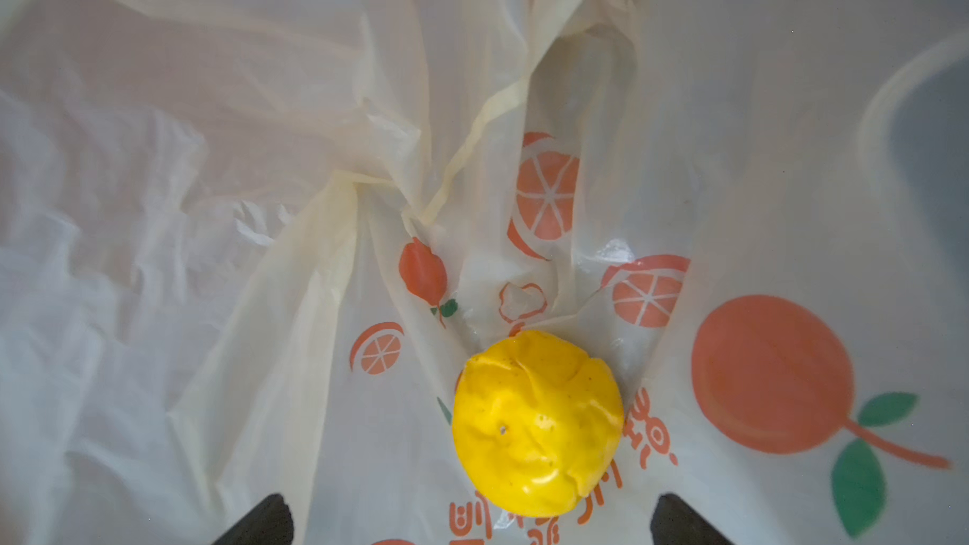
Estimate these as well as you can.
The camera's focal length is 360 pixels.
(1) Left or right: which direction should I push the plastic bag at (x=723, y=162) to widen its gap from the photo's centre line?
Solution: Right
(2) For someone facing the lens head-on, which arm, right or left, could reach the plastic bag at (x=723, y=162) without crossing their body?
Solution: Left
